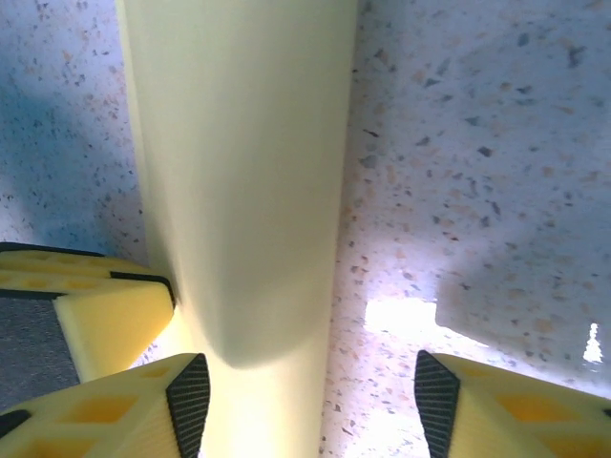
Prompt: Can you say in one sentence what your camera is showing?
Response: A long, smooth, pale yellow-green object lies on a speckled light surface, with yellow and black gripper parts at the lower edge and another yellow and dark item at the left.

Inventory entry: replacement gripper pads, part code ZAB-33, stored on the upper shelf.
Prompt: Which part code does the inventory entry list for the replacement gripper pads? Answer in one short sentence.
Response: The part code is ZAB-33.

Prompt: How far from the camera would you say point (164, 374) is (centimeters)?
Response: Depth: 7.7 centimeters.

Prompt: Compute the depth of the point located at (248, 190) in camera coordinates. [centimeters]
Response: Around 8.9 centimeters.

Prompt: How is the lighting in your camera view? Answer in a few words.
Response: Uneven, with bright glare spots

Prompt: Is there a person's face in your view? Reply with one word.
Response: No

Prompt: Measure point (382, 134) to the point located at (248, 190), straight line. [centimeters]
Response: Close to 3.6 centimeters.

